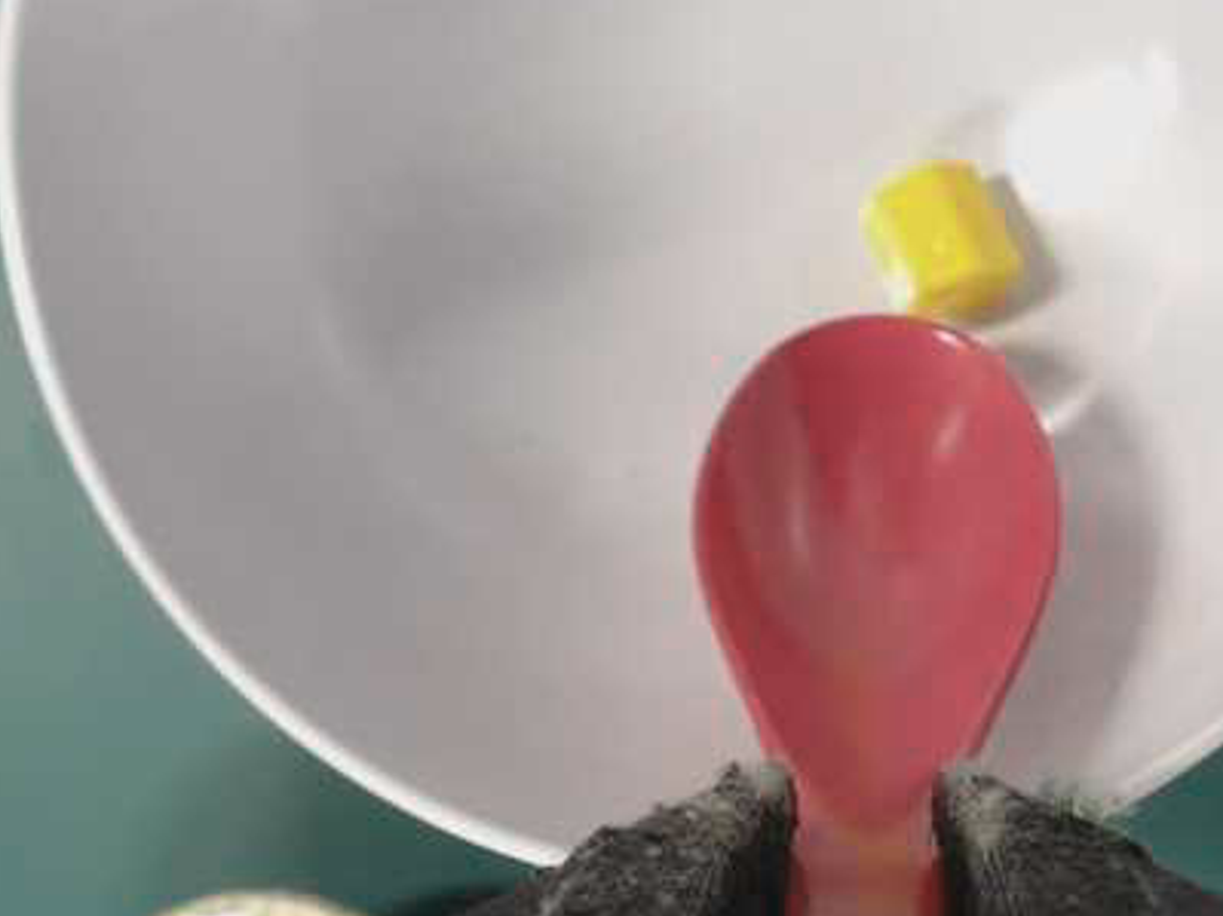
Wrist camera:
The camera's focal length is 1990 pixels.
Prompt: Width of the small yellow block at (939, 237) please. Answer in mm. Digits only.
Response: 15

